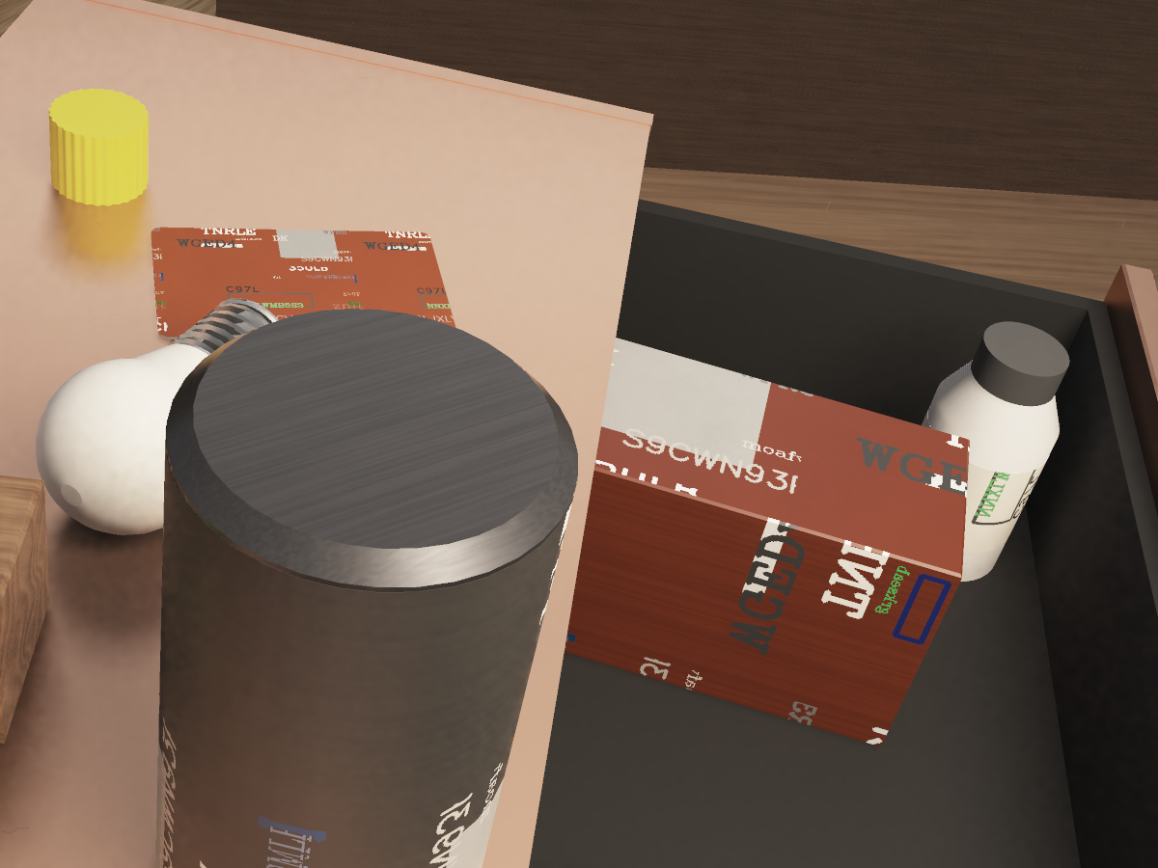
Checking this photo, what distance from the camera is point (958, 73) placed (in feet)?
10.635

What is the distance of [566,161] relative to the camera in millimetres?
565

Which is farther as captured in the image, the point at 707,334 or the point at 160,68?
the point at 707,334

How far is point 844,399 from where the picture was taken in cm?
64.6

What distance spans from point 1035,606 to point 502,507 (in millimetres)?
388

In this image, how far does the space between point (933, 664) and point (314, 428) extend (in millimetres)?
353

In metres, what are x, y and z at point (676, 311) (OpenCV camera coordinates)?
(0.038, -0.048, 0.628)

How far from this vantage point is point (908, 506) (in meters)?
0.489

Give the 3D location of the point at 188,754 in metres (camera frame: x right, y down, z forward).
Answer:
(-0.067, 0.055, 0.276)

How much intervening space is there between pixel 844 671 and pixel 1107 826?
9.0 cm

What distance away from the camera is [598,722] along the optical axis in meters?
0.508

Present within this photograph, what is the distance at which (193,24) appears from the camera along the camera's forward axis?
589 mm

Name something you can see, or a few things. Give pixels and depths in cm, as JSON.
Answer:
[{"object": "box", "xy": [766, 543], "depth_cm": 47.9}, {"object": "bottle", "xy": [1001, 430], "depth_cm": 54.6}]

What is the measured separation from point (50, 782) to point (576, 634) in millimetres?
214

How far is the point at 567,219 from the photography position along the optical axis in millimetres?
537

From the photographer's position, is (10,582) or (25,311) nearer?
(10,582)

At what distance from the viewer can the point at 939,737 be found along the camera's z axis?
529 mm

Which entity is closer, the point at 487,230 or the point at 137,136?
the point at 137,136
